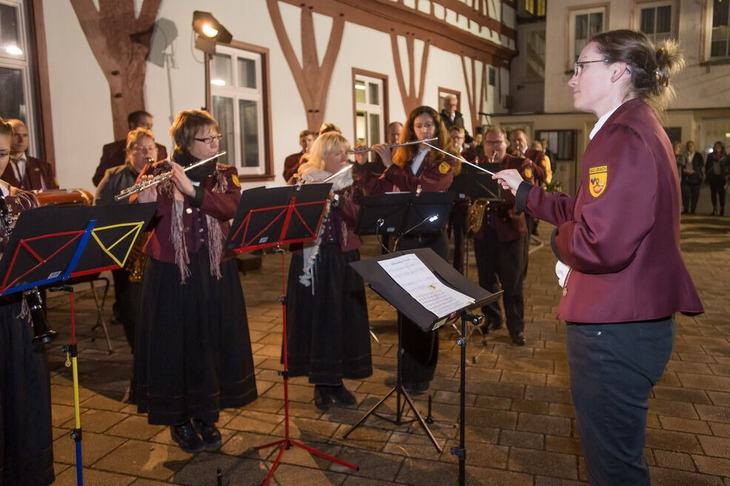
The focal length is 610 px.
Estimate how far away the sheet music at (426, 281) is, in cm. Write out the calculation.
Edge pixels: (377, 262), (475, 302)
Actual size ≈ 43.5 cm
Apparent size = √((475 - 377)² + (302 - 262)²) = 106 px
Depth = focal length · actual size / apparent size = 610 · 43.5 / 106 = 250.3 cm
